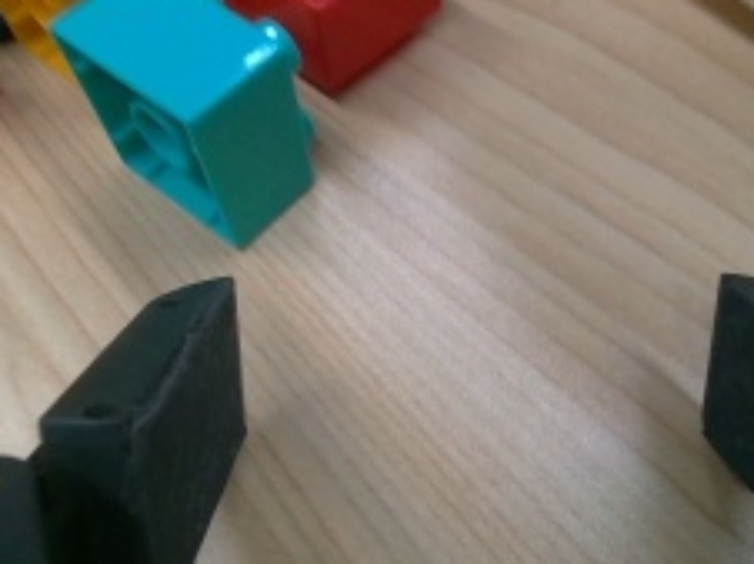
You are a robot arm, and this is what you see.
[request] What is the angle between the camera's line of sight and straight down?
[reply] 30°
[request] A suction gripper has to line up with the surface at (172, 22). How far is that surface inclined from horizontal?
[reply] 1°
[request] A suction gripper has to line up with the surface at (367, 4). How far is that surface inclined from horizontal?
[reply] 89°
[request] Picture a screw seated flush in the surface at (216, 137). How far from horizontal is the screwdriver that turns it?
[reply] 1°
